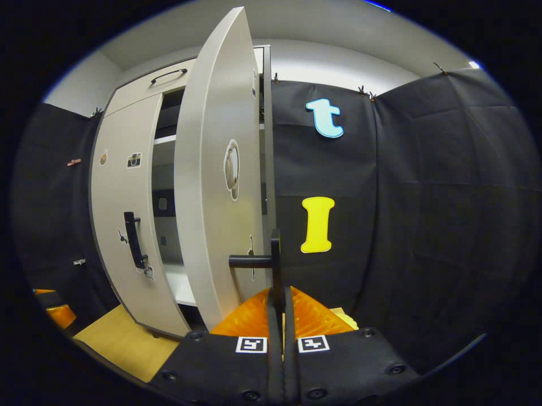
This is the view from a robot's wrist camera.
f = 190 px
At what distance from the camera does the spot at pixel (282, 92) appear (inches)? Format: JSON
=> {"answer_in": 30.1}
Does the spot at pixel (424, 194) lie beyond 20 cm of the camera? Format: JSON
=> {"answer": true}
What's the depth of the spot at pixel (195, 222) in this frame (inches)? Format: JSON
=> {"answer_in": 3.4}
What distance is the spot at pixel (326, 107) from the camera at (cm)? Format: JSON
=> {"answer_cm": 77.8}
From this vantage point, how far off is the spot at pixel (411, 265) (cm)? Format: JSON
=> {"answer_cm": 60.0}
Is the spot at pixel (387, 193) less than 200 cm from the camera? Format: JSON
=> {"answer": true}
